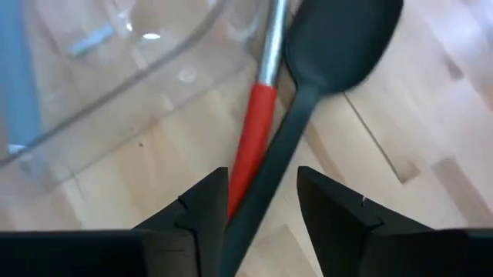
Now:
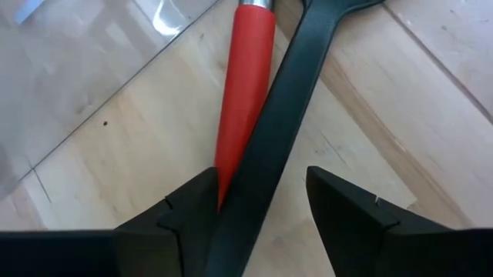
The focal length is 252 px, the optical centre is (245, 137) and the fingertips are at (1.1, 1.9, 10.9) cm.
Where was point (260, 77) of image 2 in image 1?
[265, 131]
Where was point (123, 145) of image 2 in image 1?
[154, 163]
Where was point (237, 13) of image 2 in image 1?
[254, 89]
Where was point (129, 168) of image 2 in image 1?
[158, 181]
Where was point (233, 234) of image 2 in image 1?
[239, 233]
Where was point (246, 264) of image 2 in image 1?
[241, 263]
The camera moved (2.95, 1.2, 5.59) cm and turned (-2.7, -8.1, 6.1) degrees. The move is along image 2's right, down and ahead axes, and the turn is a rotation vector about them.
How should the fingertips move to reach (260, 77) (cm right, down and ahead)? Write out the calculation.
Same point in image 1: (265, 131)
Lens distortion: small
With the camera's turn undone = (265, 131) rotated by (2.7, 8.1, -6.1) degrees = (300, 115)
Disparity in x = 300 - 260 = 40 px
Pixels from centre = 300 - 245 = 55 px
Depth = (focal length * move right - pixels from centre * move ahead) / disparity = (252 * 2.95 - 55 * 5.59) / 40 = (743.4 - 307.45) / 40 = 435.95 / 40 = 10.9 cm
Right of the camera = (x - centre x) * depth / focal length = (260 - 245) * 10.9 / 252 = 0.6 cm
Down from the camera = (y - centre y) * depth / focal length = (77 - 137) * 10.9 / 252 = -2.6 cm
From the fingertips = (right, down, depth) - fingertips = (0.6, -2.6, 10.9) - (1.1, 1.9, 10.9) = (-0.5, -4.5, 0.0) cm
Would closing now pinch that exact spot? no
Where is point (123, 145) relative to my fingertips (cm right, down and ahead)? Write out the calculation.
Same point in image 1: (154, 163)
Lens distortion: small
With the camera's turn undone = (154, 163) rotated by (2.7, 8.1, -6.1) degrees = (195, 158)
Disparity in x = 195 - 123 = 72 px
Pixels from centre = 195 - 245 = -50 px
Depth = (focal length * move right - pixels from centre * move ahead) / disparity = (252 * 2.95 - (-50) * 5.59) / 72 = (743.4 - (-279.5)) / 72 = 1022.9 / 72 = 14.2 cm
Right of the camera = (x - centre x) * depth / focal length = (123 - 245) * 14.2 / 252 = -6.9 cm
Down from the camera = (y - centre y) * depth / focal length = (145 - 137) * 14.2 / 252 = 0.5 cm
From the fingertips = (right, down, depth) - fingertips = (-6.9, 0.5, 14.2) - (1.1, 1.9, 10.9) = (-8.0, -1.4, 3.3) cm
Would closing now pinch that exact spot? no
